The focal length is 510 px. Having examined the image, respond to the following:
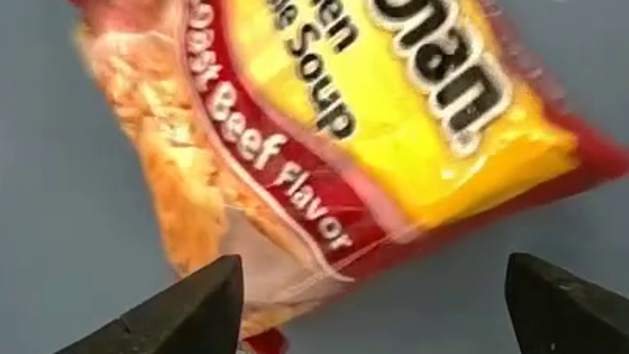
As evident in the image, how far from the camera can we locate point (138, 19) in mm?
144

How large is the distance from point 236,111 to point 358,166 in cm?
3.5

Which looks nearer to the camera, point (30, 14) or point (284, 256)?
point (284, 256)

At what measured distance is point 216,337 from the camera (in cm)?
8.7

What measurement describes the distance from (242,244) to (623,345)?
0.261ft

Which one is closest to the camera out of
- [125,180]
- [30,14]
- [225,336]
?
[225,336]

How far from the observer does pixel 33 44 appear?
0.750 feet

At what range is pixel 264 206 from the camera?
117mm

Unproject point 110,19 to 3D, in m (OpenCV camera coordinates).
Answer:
(-0.058, -0.044, 0.150)

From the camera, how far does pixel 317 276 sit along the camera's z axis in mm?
112

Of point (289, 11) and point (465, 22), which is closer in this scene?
point (465, 22)

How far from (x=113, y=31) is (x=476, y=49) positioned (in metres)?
0.103

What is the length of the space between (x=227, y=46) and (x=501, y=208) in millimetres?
74

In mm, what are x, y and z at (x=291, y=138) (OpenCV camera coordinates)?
(-5, -9, 115)

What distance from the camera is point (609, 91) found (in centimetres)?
11.6

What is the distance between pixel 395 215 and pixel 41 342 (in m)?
0.186

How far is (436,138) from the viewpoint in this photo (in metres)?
0.098

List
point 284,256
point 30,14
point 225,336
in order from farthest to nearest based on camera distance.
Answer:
point 30,14
point 284,256
point 225,336

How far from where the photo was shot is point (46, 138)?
0.725 ft

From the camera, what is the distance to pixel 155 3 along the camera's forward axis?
14.2 centimetres

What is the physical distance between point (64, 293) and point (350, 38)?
0.168 metres

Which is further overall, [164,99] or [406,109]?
[164,99]

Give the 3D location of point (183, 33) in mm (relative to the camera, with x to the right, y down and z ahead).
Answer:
(-33, -37, 135)
